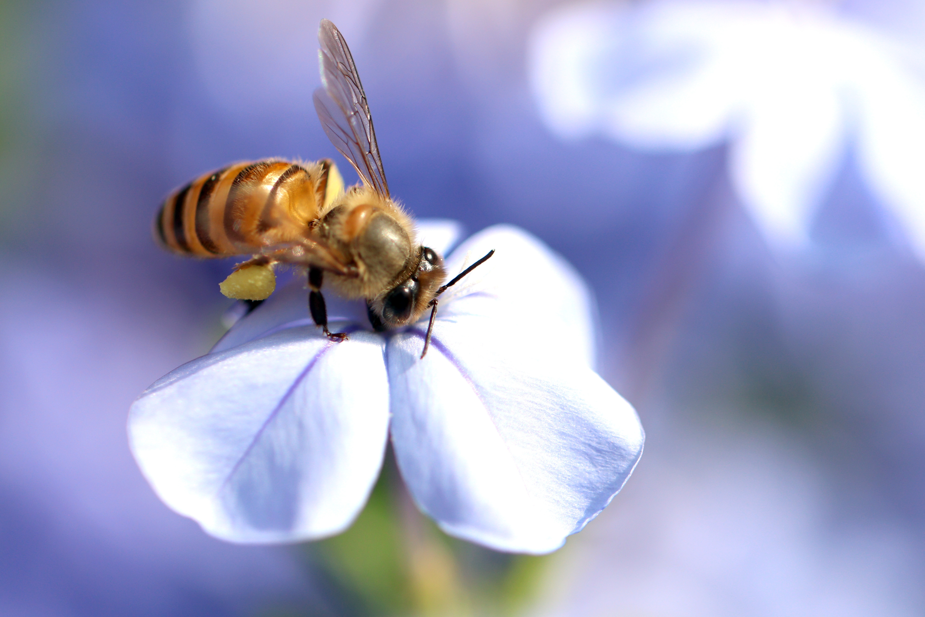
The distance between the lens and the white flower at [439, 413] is 5.1 centimetres.
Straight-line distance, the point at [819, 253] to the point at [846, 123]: 0.7 centimetres.
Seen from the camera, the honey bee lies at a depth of 5.7 centimetres.
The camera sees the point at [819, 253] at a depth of 7.0 centimetres.
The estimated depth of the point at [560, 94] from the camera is 7.7 centimetres.
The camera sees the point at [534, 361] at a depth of 5.3 centimetres.
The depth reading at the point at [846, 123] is 7.0 centimetres.
